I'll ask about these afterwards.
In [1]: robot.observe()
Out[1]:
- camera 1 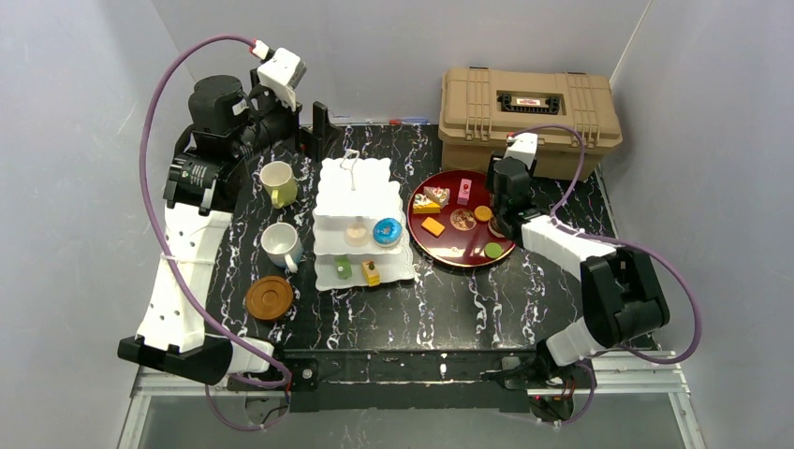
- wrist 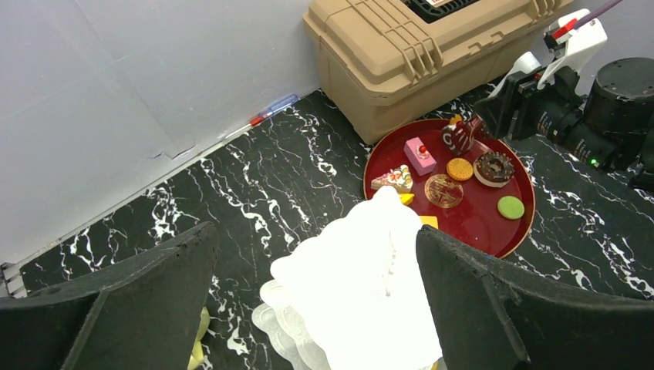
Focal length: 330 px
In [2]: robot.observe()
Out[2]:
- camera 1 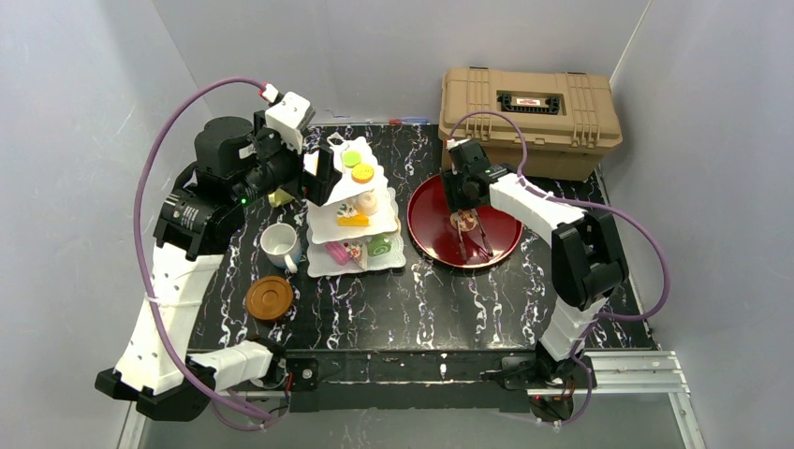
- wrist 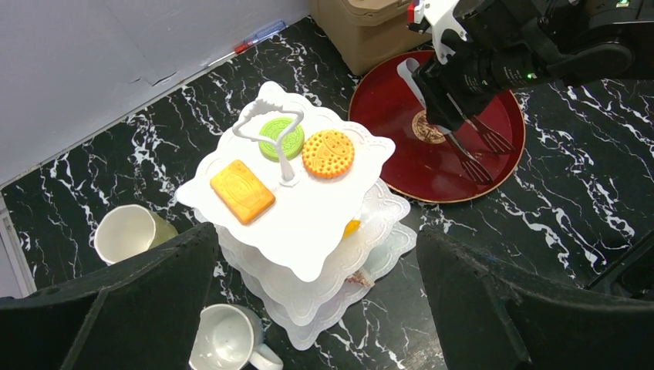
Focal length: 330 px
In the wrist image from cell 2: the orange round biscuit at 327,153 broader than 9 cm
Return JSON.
{"result": false}
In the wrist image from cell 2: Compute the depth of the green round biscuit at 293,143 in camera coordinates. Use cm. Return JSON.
{"result_cm": 30.9}
